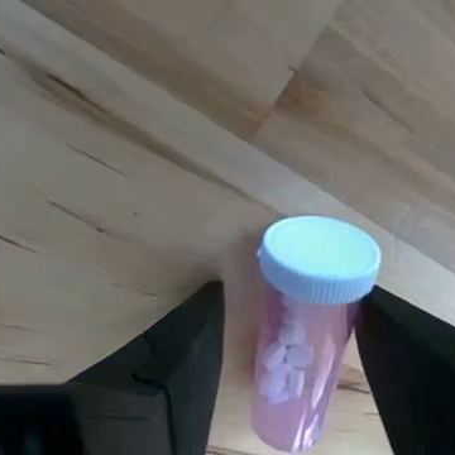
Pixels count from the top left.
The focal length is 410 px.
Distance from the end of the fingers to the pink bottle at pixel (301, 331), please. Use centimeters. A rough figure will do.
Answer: About 2 cm.
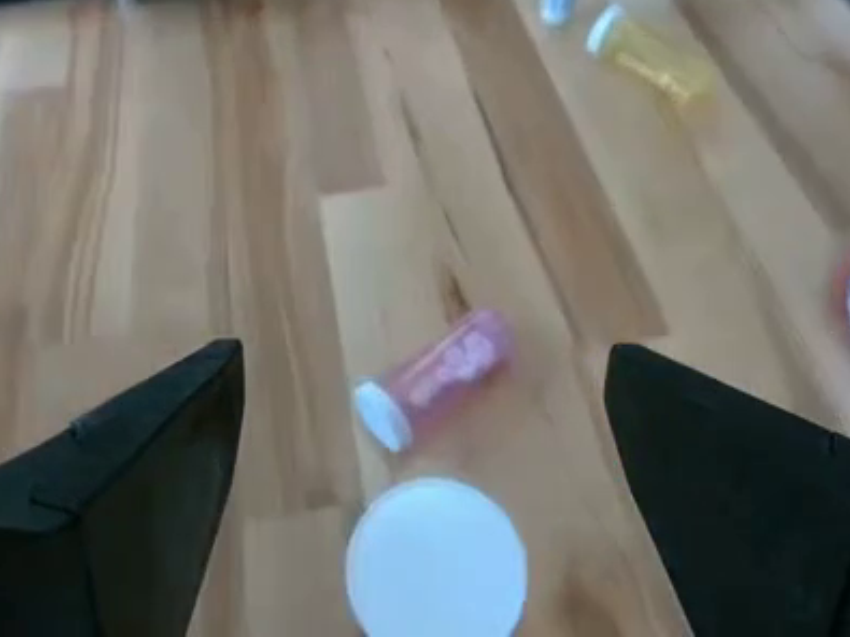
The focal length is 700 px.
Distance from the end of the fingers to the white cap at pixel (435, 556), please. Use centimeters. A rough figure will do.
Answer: About 9 cm.
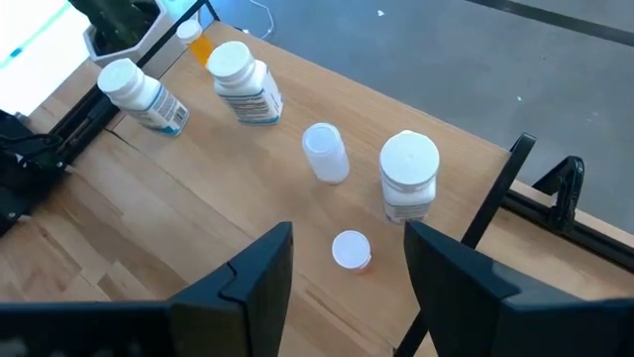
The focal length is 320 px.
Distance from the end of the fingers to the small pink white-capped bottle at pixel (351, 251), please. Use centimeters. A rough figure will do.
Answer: About 12 cm.
